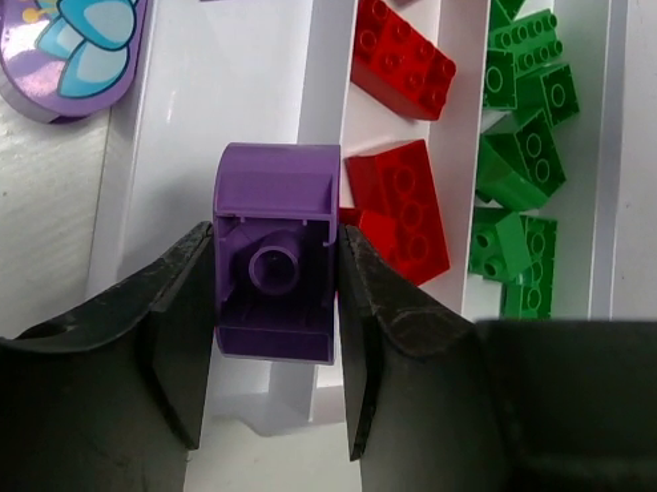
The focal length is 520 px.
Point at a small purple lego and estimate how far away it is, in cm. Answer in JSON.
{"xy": [63, 13], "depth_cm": 15.2}
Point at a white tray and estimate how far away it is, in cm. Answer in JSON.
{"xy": [237, 69], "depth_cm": 21.4}
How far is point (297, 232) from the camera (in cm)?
14.0
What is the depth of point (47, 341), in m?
0.065
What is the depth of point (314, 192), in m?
0.134
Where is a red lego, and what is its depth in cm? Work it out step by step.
Location: (396, 65)
Endpoints: (367, 92), (419, 33)
Apparent size = sqrt((419 - 367)**2 + (92 - 33)**2) = 79 px
True size ~ 3.6 cm
Depth = focal length * true size / apparent size = 520 * 3.6 / 79 = 23.7 cm
